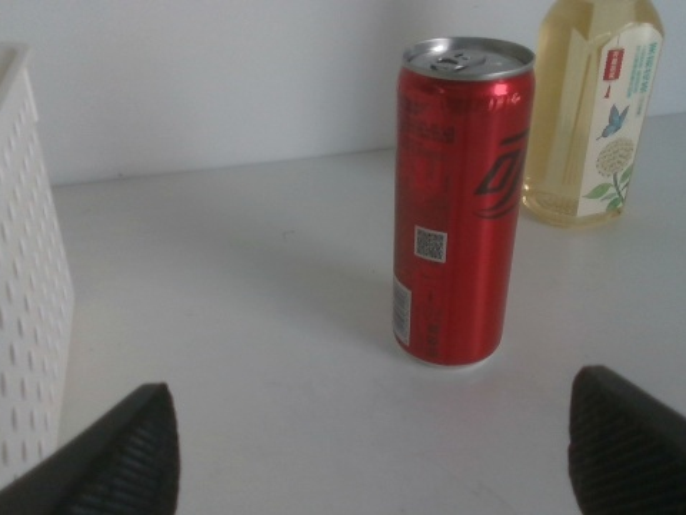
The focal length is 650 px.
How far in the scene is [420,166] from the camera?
270 mm

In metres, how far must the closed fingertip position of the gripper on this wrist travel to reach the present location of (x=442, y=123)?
0.162

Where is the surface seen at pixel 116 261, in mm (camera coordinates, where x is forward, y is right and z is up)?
(435, -151, -2)

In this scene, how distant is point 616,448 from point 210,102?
1.572ft

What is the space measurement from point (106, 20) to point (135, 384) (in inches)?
11.36

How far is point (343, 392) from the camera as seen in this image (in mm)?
322

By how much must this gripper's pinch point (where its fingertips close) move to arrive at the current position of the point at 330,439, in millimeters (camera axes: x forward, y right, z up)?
(176, -12, -52)

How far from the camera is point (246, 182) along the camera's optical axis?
539 millimetres

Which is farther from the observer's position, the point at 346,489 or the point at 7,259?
the point at 346,489

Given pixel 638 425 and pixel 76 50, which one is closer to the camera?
pixel 638 425

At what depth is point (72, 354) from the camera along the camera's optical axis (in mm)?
354

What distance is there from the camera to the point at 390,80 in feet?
1.791

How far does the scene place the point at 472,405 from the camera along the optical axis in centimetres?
31.2

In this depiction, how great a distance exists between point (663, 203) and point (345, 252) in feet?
0.803

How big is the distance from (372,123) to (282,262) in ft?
0.633

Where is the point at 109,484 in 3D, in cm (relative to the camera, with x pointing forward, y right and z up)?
(9.1, -3.2, -3.1)

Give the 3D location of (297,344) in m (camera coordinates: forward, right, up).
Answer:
(0.354, -0.025, -0.047)

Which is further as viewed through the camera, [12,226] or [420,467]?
[420,467]

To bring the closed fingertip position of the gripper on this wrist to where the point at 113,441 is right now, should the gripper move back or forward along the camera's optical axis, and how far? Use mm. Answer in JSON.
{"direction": "back", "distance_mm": 26}

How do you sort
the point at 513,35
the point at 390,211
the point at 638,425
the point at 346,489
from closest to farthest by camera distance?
the point at 638,425, the point at 346,489, the point at 390,211, the point at 513,35

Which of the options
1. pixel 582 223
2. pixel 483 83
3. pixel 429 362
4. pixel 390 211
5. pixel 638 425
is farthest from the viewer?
pixel 390 211

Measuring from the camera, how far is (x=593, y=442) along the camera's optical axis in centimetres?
10.7

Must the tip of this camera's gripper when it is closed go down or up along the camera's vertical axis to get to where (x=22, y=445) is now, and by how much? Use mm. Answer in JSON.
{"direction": "down", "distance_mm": 38}

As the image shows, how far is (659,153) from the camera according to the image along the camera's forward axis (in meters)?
0.563

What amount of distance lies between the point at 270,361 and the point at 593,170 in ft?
0.781

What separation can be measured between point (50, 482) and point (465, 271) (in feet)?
0.757

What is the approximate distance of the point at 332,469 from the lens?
28.1 cm
